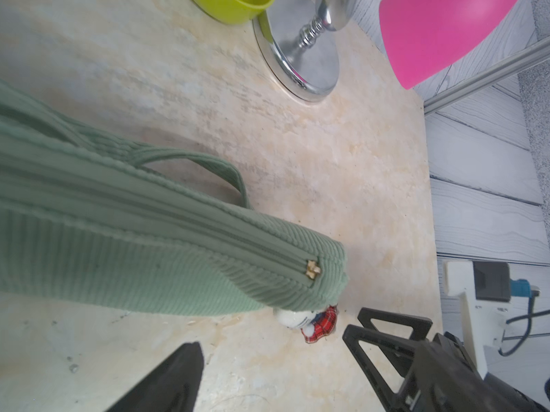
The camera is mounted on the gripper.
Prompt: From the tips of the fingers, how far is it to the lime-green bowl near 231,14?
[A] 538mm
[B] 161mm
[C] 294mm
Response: [C] 294mm

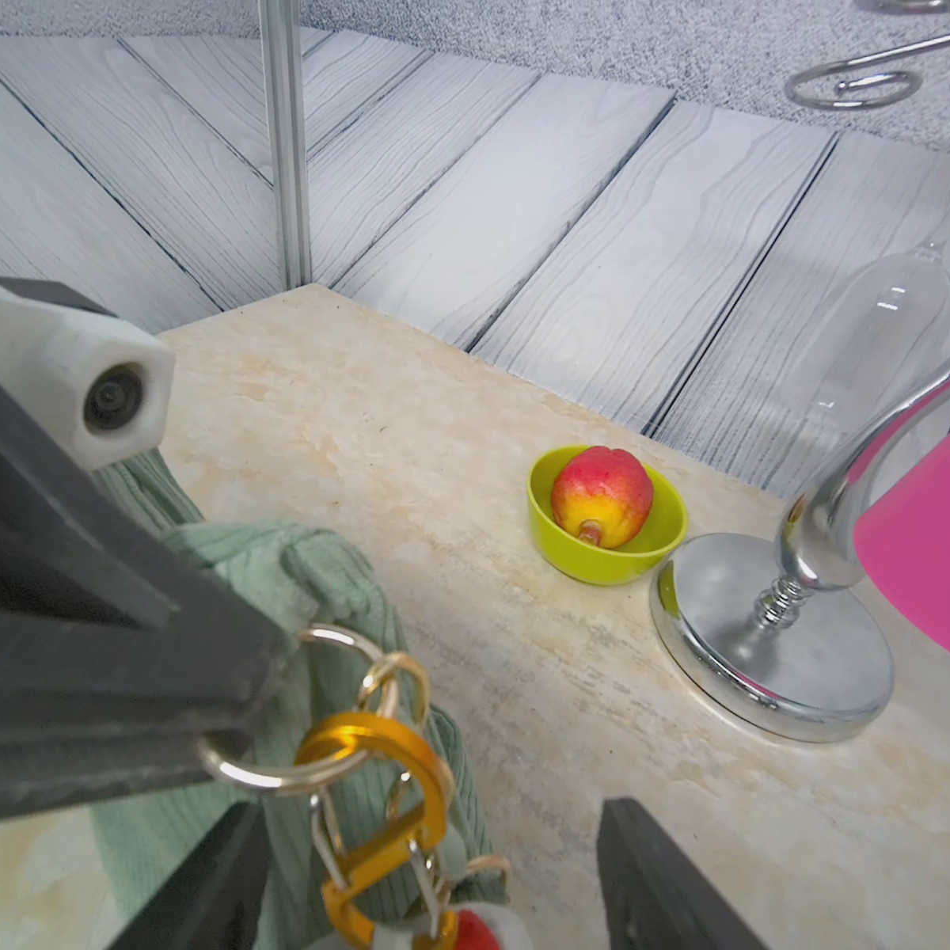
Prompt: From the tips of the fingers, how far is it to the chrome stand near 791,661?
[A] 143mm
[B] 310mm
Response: [B] 310mm

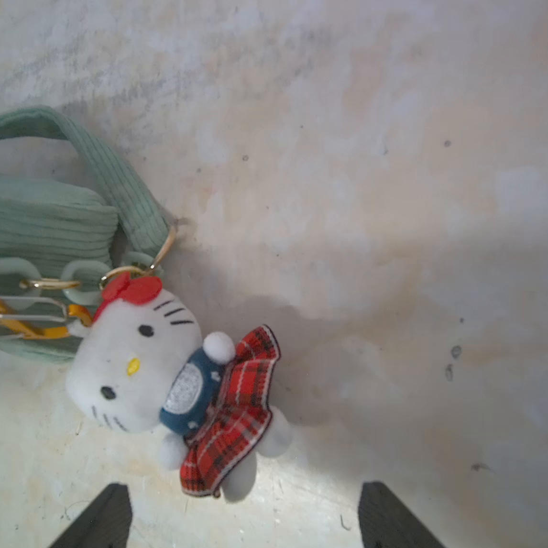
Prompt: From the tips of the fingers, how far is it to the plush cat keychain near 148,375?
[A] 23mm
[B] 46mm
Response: [B] 46mm

